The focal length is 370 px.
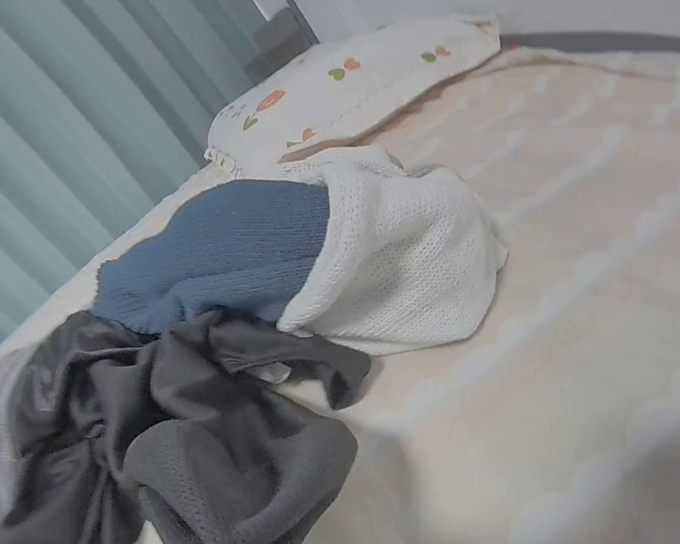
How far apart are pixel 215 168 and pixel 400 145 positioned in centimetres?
55.8

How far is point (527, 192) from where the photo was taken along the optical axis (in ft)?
0.908

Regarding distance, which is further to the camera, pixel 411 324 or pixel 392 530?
pixel 411 324

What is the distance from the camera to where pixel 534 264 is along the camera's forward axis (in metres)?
0.219

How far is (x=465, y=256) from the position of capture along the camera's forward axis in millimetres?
189

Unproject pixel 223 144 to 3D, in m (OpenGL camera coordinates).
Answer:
(-0.229, 0.277, -0.768)

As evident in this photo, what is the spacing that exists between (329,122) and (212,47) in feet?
3.282

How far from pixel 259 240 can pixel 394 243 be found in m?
0.069

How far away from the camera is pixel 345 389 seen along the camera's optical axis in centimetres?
19.0

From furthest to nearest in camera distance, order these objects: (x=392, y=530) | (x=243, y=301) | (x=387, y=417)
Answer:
(x=243, y=301) → (x=387, y=417) → (x=392, y=530)

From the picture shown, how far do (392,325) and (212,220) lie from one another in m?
0.119

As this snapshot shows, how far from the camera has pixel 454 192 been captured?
0.636ft

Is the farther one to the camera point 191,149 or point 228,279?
point 191,149

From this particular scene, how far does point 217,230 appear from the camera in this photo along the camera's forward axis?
213mm

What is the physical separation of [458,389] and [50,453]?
0.260 meters

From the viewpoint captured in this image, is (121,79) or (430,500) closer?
(430,500)

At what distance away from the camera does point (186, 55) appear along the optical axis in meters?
1.170

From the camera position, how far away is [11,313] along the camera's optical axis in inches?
44.00

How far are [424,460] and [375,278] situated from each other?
8.4 cm

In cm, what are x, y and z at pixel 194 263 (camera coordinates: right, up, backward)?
(-8.6, 0.7, -21.8)

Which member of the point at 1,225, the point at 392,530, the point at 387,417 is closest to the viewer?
the point at 392,530

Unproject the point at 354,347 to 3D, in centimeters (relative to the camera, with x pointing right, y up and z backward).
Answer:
(0.9, -4.2, -21.1)

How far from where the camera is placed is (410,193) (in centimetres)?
17.6
